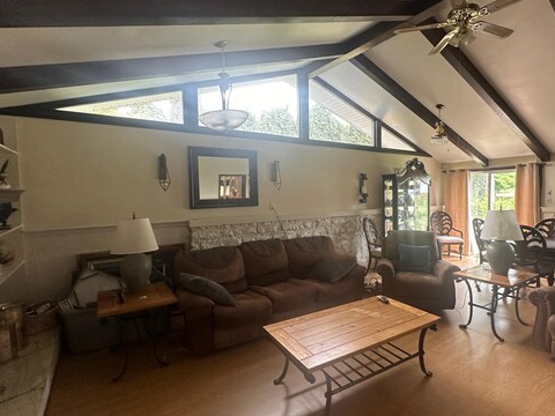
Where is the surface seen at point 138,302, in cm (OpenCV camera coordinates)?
(-119, 82, 288)

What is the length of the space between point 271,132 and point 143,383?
3353 mm

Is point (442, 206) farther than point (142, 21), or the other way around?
point (442, 206)

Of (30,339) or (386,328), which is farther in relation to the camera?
(30,339)

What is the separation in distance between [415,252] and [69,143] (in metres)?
4.11

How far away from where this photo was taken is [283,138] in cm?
468

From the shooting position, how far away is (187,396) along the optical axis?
8.03ft

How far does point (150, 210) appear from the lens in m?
3.85

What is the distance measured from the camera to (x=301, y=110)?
193 inches

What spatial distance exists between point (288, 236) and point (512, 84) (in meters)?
3.68

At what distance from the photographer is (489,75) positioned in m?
3.80

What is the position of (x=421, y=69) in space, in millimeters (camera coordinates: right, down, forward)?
(1969, -1880, 4083)

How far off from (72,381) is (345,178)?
4327 millimetres

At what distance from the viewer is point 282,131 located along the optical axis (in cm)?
476

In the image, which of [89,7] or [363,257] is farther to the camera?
[363,257]

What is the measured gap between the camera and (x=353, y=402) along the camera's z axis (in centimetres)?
224

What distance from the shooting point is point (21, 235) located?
3305 mm

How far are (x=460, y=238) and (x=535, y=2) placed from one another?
4.44m

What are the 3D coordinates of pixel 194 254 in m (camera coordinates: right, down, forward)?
(-0.90, 0.52, 3.65)

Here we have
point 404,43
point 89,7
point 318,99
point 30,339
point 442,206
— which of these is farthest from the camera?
point 442,206

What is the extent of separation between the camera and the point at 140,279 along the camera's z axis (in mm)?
3074

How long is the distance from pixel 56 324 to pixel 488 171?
7.35 metres

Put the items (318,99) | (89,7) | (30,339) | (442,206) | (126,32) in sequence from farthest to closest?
(442,206), (318,99), (30,339), (126,32), (89,7)
